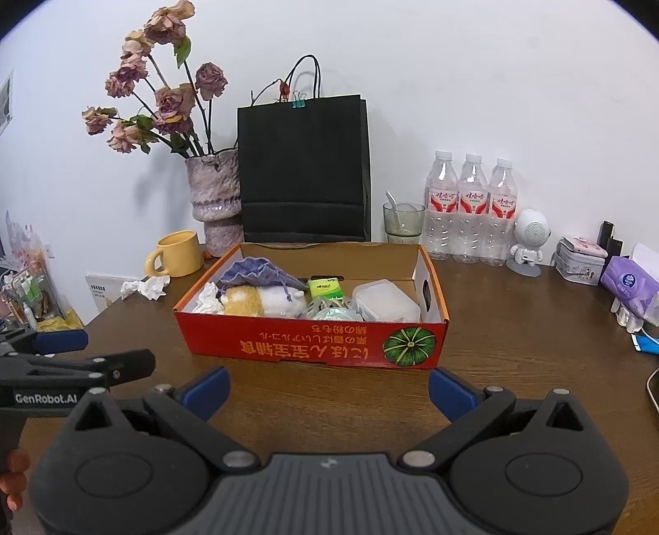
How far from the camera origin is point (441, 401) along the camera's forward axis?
11.8 cm

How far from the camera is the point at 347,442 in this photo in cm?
27.1

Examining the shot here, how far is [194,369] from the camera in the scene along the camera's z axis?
36.2 cm

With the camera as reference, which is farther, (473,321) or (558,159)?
(558,159)

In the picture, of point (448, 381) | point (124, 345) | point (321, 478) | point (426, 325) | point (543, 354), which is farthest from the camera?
point (124, 345)

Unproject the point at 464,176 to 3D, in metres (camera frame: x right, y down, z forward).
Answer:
(0.263, -0.239, 0.534)

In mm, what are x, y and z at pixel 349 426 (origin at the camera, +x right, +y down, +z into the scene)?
(18, 130, 287)

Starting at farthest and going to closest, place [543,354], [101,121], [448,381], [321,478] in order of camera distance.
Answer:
[101,121] > [543,354] > [448,381] > [321,478]

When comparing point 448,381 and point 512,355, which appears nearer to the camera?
point 448,381

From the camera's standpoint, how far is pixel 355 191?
523 millimetres

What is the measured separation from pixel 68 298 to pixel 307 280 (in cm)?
154.1

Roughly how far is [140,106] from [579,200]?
116.1 cm

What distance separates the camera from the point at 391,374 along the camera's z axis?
34.7cm

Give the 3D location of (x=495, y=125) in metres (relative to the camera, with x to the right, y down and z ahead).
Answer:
(0.333, -0.348, 0.485)

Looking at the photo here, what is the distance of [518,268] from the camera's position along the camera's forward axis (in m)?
0.56

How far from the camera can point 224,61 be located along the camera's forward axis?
20.89 inches

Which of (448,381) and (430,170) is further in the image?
(430,170)

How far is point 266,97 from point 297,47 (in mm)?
137

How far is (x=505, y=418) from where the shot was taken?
73 millimetres

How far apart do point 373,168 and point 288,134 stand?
0.646 ft

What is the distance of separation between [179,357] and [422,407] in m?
0.32

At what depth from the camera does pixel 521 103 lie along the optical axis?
1.446 ft

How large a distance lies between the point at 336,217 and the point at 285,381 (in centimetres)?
33.3
